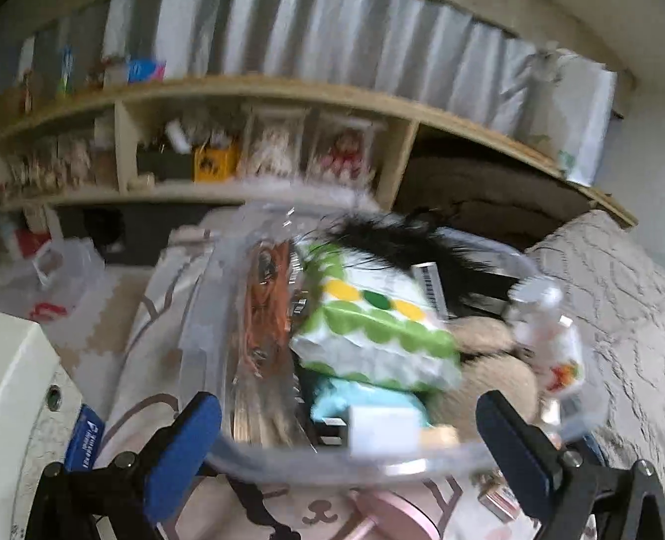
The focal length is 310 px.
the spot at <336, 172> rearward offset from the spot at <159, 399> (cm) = 46.1
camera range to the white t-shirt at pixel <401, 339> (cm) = no white t-shirt visible
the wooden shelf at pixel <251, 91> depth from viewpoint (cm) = 55.0
